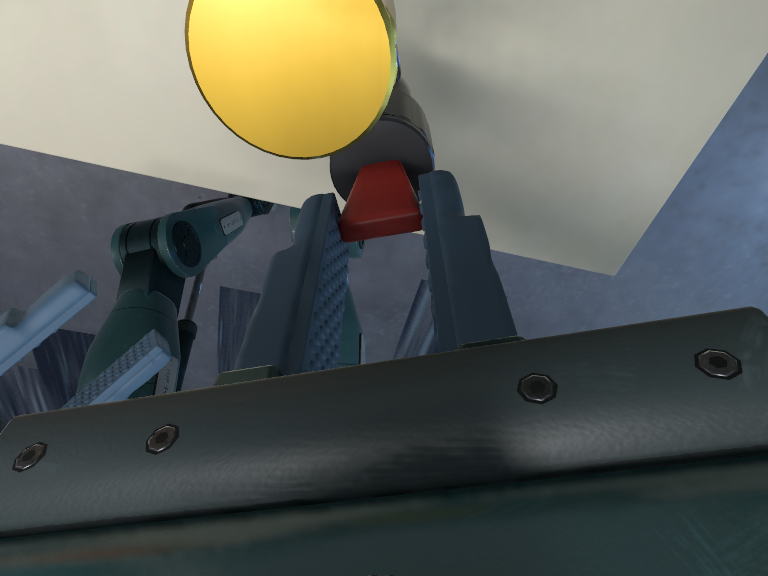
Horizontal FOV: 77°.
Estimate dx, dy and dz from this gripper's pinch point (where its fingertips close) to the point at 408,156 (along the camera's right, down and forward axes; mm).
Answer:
(9, -21, 15)

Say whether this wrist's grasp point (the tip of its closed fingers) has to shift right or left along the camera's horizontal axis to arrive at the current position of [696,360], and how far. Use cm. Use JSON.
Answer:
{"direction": "right", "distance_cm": 3.8}

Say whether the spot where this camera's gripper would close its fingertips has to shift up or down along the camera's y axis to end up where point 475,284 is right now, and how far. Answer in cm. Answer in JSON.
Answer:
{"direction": "down", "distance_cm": 2.3}

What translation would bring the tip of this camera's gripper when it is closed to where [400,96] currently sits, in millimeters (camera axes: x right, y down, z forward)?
(6, -46, 26)

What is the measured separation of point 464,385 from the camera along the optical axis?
0.062 metres

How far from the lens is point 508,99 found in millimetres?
318

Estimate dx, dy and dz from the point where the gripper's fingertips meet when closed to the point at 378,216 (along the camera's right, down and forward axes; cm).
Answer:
(-0.1, 0.4, -1.3)

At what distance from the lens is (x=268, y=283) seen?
4.48 inches

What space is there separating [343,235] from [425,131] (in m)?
0.054

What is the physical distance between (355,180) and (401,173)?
0.023m

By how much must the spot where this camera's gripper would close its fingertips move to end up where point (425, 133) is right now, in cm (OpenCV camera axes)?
(1.5, -2.9, 1.4)

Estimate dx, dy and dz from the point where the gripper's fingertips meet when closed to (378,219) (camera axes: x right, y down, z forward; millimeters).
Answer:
(-1, 5, -13)

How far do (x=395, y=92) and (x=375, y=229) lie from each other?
0.070 metres

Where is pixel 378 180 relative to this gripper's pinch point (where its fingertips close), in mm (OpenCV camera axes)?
(-1, -10, 4)

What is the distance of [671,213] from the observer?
1.253m

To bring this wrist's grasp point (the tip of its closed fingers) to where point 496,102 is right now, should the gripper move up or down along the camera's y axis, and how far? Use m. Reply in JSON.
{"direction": "up", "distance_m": 0.099}

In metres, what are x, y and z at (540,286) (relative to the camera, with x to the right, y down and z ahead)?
(0.459, -0.004, 1.409)

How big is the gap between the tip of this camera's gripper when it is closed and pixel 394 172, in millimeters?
15

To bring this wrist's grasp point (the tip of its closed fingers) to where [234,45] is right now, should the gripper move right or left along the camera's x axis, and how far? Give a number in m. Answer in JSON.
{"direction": "left", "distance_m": 0.021}

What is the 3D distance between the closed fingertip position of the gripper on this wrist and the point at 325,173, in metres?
0.215
